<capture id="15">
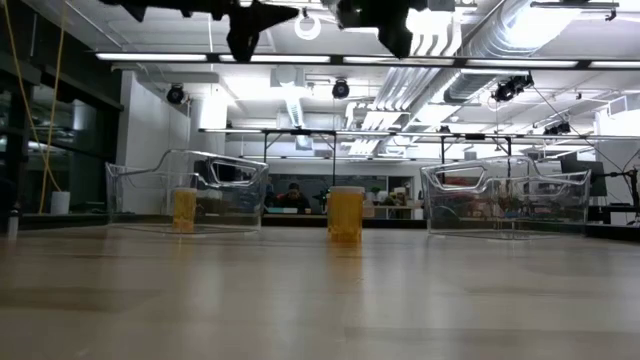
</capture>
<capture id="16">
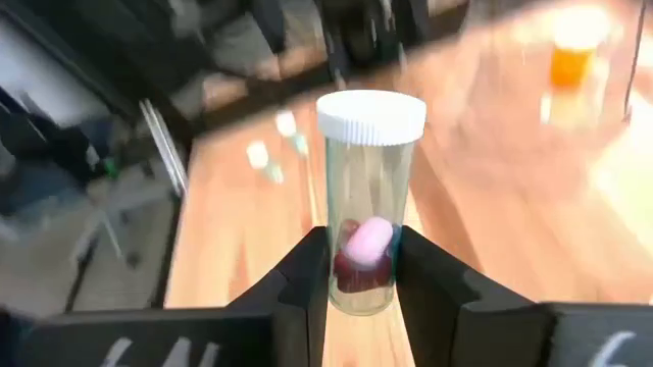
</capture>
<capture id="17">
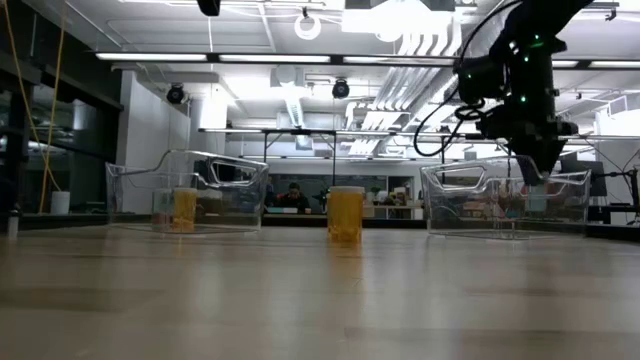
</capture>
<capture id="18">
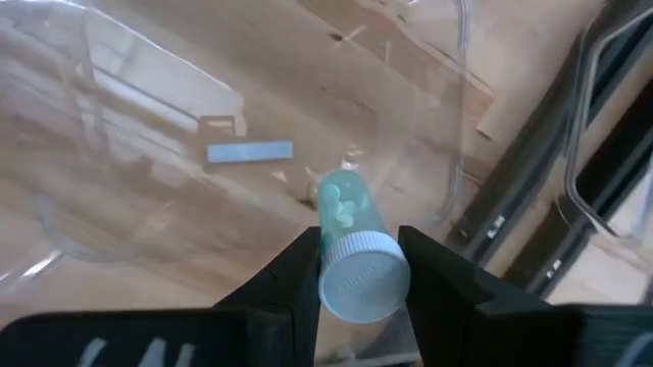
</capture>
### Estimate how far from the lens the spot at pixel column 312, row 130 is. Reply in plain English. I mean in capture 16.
The spot at pixel column 312, row 130 lies at roughly 52.4cm from the camera.

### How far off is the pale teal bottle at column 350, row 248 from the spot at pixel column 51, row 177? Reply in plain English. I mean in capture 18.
distance from the spot at pixel column 51, row 177 to the pale teal bottle at column 350, row 248 is roughly 17.0cm

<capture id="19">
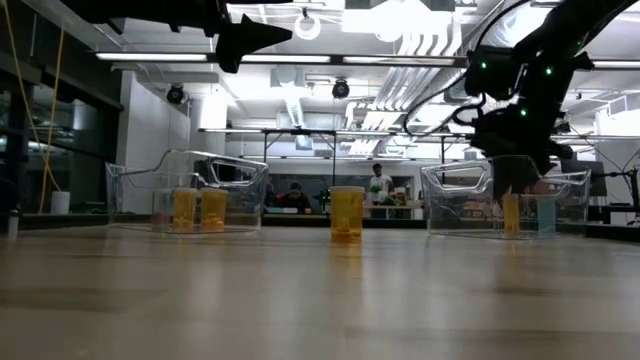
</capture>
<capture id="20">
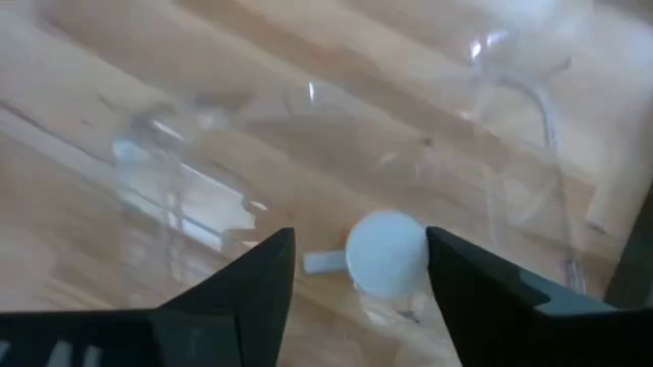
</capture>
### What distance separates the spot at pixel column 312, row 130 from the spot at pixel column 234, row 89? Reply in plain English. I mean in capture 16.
The direct distance between the spot at pixel column 312, row 130 and the spot at pixel column 234, row 89 works out to 23.2cm.

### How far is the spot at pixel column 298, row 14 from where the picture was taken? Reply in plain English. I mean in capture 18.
By my estimate, the spot at pixel column 298, row 14 is 16.2cm from the camera.

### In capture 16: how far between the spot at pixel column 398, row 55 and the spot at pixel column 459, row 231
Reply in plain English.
A straight line from the spot at pixel column 398, row 55 to the spot at pixel column 459, row 231 would be 31.7cm long.

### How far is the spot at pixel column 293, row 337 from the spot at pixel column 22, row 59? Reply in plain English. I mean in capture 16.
The segment joining the spot at pixel column 293, row 337 and the spot at pixel column 22, row 59 has a length of 290.7cm.

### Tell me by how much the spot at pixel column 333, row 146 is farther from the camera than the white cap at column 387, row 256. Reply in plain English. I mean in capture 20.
The depth of the spot at pixel column 333, row 146 minus the depth of the white cap at column 387, row 256 comes out to 7.2cm.

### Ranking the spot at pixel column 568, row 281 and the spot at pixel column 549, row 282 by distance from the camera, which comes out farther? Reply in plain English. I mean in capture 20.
Of the spot at pixel column 568, row 281 and the spot at pixel column 549, row 282, the one with the larger depth is the spot at pixel column 568, row 281.

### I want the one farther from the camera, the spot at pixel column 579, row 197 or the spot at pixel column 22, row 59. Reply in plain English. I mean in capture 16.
Ranking the spot at pixel column 579, row 197 and the spot at pixel column 22, row 59 by depth, the farther comes out as the spot at pixel column 22, row 59.

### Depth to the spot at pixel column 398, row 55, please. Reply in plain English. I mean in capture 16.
The depth at the spot at pixel column 398, row 55 is 53.2cm.

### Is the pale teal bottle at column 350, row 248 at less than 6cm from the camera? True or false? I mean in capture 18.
False

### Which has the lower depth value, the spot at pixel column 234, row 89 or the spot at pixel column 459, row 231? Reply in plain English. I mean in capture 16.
Of the spot at pixel column 459, row 231 and the spot at pixel column 234, row 89, the one nearer the lens is the spot at pixel column 459, row 231.

